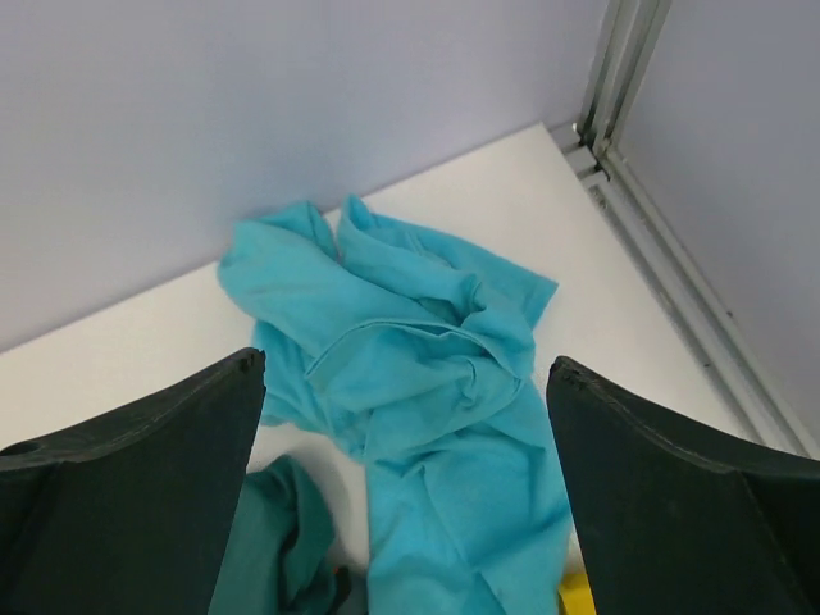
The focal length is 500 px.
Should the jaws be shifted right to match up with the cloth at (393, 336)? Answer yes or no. No
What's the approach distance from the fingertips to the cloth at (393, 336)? Looks like 5.5 inches.
